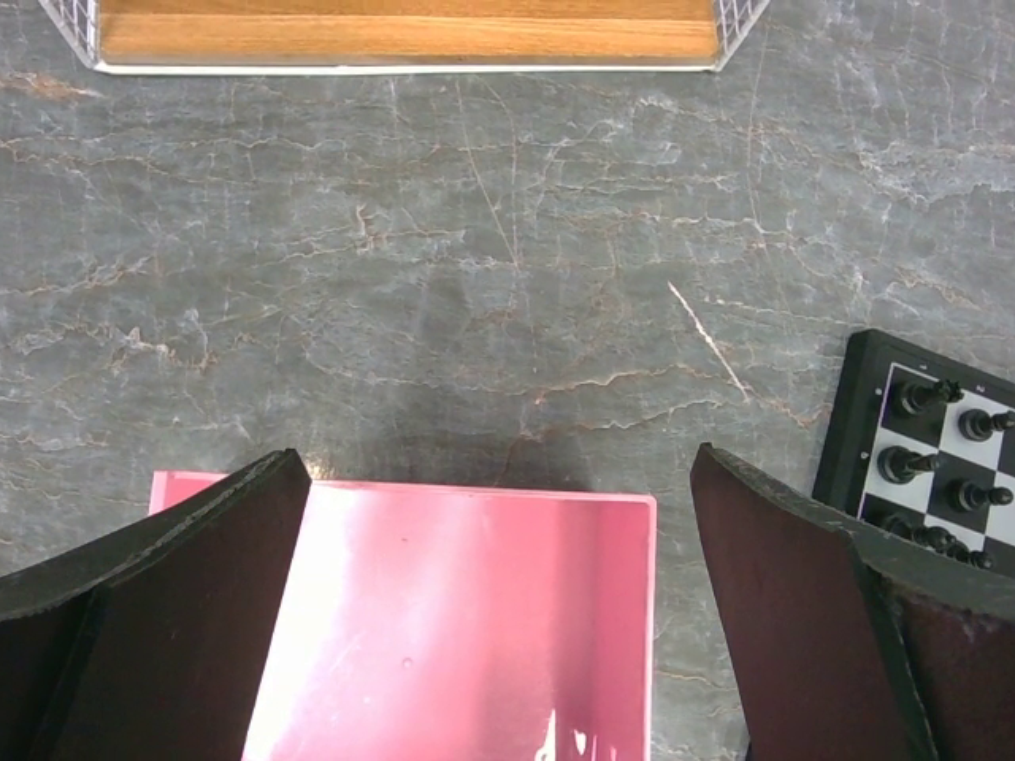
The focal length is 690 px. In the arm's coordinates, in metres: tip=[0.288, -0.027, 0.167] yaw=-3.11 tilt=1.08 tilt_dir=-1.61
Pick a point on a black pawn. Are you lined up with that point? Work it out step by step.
Black pawn: at (977, 424)
Going straight down, the gripper lands at: (464, 484)
Offset right in the image ≈ 0.246 m
Offset up in the image ≈ 0.032 m
Image right, in the arm's axes = (cos(yaw), sin(yaw)) = (cos(-3.11), sin(-3.11)) = (-1.000, -0.032)
Image up, in the arm's axes = (-sin(yaw), cos(yaw)) = (0.032, -1.000)
Move = offset right × image right + offset up × image up = 0.246 × (-1.000, -0.032) + 0.032 × (0.032, -1.000) = (-0.245, -0.040) m
New position = tip + move = (0.288, -0.027) + (-0.245, -0.040) = (0.043, -0.067) m
Distance to move = √((-0.245)² + (-0.040)²) = 0.248 m
Lined up (within 0.02 m)? 0.248 ≥ 0.02, so no
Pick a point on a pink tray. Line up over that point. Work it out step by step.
Pink tray: at (463, 641)
Going straight down, the gripper lands at: (464, 484)
Offset right in the image ≈ 0.007 m
Offset up in the image ≈ -0.062 m
Image right, in the arm's axes = (cos(yaw), sin(yaw)) = (cos(-3.11), sin(-3.11)) = (-1.000, -0.032)
Image up, in the arm's axes = (-sin(yaw), cos(yaw)) = (0.032, -1.000)
Move = offset right × image right + offset up × image up = 0.007 × (-1.000, -0.032) + (-0.062) × (0.032, -1.000) = (-0.009, 0.062) m
New position = tip + move = (0.288, -0.027) + (-0.009, 0.062) = (0.279, 0.035) m
Distance to move = √((-0.009)² + 0.062²) = 0.063 m
Lined up already (within 0.02 m)? 0.063 ≥ 0.02, so no
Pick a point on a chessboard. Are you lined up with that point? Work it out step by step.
Chessboard: at (968, 463)
Going straight down, the gripper lands at: (464, 484)
Offset right in the image ≈ 0.244 m
Offset up in the image ≈ 0.014 m
Image right, in the arm's axes = (cos(yaw), sin(yaw)) = (cos(-3.11), sin(-3.11)) = (-1.000, -0.032)
Image up, in the arm's axes = (-sin(yaw), cos(yaw)) = (0.032, -1.000)
Move = offset right × image right + offset up × image up = 0.244 × (-1.000, -0.032) + 0.014 × (0.032, -1.000) = (-0.244, -0.022) m
New position = tip + move = (0.288, -0.027) + (-0.244, -0.022) = (0.044, -0.049) m
Distance to move = √((-0.244)² + (-0.022)²) = 0.245 m
Lined up (within 0.02 m)? 0.245 ≥ 0.02, so no
